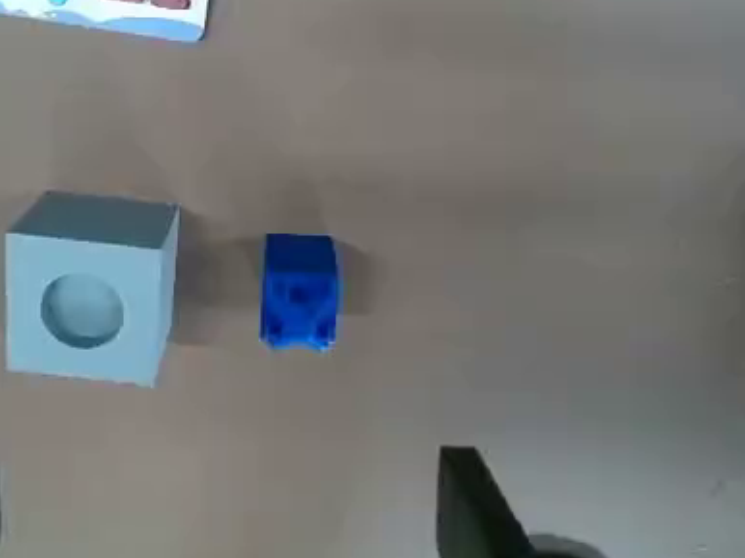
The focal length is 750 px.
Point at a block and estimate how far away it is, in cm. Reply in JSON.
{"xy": [89, 259], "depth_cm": 43.2}
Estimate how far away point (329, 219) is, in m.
0.50
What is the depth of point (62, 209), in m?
0.47
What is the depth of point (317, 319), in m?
0.44
